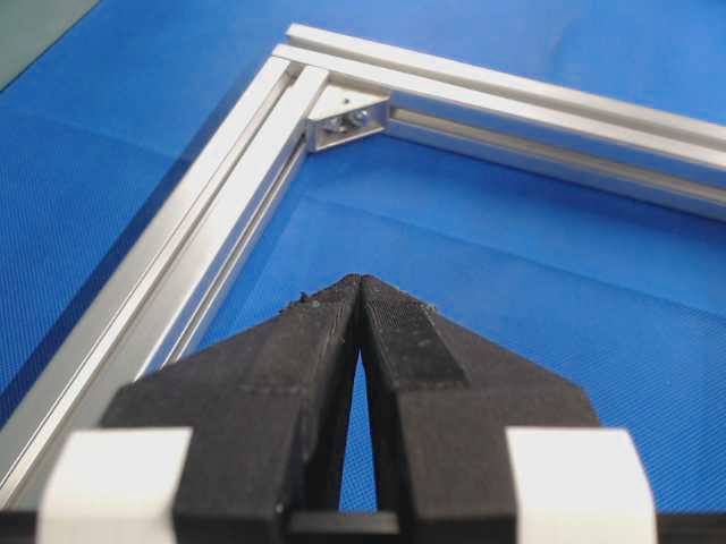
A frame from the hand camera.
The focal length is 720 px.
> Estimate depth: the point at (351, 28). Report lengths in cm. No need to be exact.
That's 46 cm.
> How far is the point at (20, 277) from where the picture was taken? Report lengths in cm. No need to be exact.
31 cm or so.
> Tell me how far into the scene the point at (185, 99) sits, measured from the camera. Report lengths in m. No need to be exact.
Roughly 0.41 m from the viewpoint.
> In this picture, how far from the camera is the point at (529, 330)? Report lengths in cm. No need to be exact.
31 cm, roughly.
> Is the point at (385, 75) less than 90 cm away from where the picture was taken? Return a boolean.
True
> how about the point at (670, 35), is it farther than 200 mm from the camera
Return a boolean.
True
